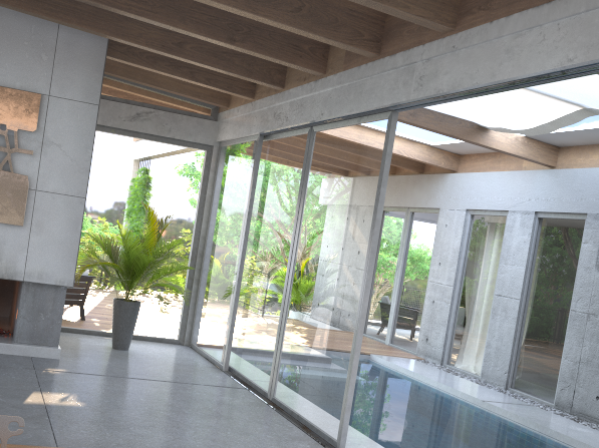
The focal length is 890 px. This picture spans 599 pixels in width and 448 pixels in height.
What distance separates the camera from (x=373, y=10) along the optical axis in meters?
7.06

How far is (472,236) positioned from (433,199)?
1386 mm

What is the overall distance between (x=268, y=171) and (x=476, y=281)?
485 cm

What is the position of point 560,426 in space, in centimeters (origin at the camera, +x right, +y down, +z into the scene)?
(290, 225, 982)

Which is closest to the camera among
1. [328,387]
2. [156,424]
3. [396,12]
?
[396,12]

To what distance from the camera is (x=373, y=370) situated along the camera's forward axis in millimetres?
12689

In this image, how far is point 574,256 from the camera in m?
11.4

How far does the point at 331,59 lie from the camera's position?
26.6ft

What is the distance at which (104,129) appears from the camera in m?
11.4

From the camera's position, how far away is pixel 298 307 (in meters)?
8.39

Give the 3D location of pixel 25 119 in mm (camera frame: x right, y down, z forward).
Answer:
(-2754, -1045, 8991)

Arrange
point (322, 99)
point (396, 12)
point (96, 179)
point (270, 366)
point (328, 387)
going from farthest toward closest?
point (96, 179) > point (270, 366) > point (322, 99) > point (328, 387) > point (396, 12)

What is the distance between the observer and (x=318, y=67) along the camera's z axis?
8159mm

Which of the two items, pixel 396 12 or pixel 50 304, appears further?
pixel 50 304

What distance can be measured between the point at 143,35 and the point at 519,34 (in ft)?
15.0

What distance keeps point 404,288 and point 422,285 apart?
0.65m

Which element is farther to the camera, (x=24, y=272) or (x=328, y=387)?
(x=24, y=272)

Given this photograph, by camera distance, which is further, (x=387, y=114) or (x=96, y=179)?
(x=96, y=179)

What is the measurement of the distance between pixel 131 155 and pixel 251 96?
210 cm

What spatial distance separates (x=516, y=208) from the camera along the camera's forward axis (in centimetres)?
1265

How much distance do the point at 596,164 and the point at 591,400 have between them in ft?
9.71

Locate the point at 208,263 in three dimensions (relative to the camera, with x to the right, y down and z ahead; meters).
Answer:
(-1.18, 0.51, 11.51)

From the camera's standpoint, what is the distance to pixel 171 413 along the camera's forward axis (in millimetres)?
7427
